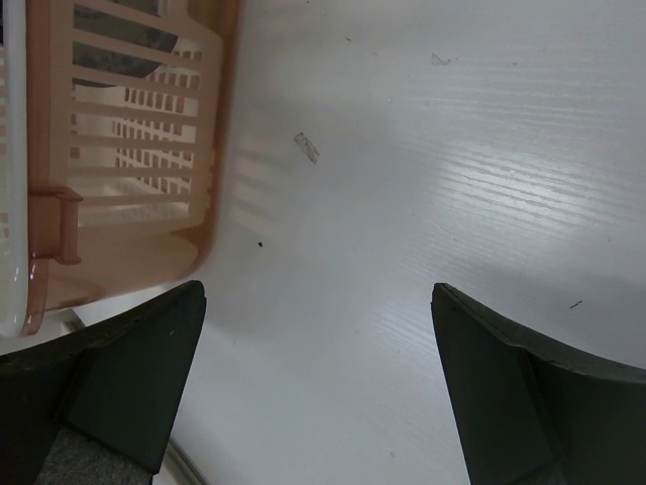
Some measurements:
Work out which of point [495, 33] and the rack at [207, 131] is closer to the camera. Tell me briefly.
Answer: Checking point [495, 33] against the rack at [207, 131], the one with less depth is point [495, 33].
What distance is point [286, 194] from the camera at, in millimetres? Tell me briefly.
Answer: The z-distance from the camera to point [286, 194] is 321 millimetres.
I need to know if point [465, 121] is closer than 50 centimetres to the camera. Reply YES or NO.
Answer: YES
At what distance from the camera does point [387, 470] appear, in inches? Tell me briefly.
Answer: The distance from the camera to point [387, 470] is 10.8 inches.
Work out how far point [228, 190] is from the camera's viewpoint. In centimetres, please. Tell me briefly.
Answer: From the lens, point [228, 190] is about 37.4 centimetres away.
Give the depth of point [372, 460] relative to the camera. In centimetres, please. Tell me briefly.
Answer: Point [372, 460] appears at a camera distance of 28.2 centimetres.
